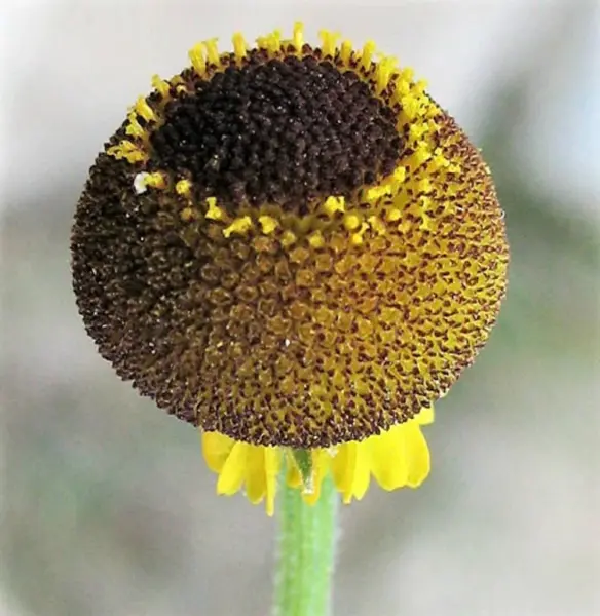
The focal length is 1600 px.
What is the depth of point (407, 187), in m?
0.048
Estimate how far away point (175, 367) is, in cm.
4.8
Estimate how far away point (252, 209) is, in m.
0.047
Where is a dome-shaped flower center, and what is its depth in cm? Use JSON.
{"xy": [277, 132], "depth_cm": 4.8}
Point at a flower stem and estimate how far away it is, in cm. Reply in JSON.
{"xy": [305, 552], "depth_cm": 5.9}
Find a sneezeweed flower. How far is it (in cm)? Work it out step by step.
Location: (294, 262)
Endpoints: (236, 36), (355, 496)
Apparent span = √((355 − 236)² + (496 − 36)²) = 475 px
True span ≈ 1.4 cm
Distance = focal length × true span ÷ apparent span = 1600 × 1.4 ÷ 475 = 4.7 cm
